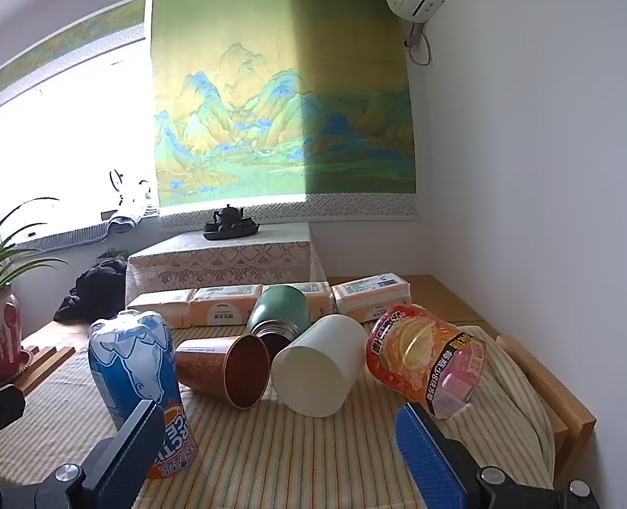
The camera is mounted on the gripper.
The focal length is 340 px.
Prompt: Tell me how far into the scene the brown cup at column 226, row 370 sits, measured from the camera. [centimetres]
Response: roughly 27.7 cm

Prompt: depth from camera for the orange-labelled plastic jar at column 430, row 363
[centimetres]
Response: roughly 25.6 cm

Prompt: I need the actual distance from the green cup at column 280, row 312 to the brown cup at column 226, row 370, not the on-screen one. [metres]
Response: roughly 0.113 m

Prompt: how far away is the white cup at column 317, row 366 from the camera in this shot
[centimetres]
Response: roughly 27.6 cm

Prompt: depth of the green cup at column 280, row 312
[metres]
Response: roughly 0.376 m

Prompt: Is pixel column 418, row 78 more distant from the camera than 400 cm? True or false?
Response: false

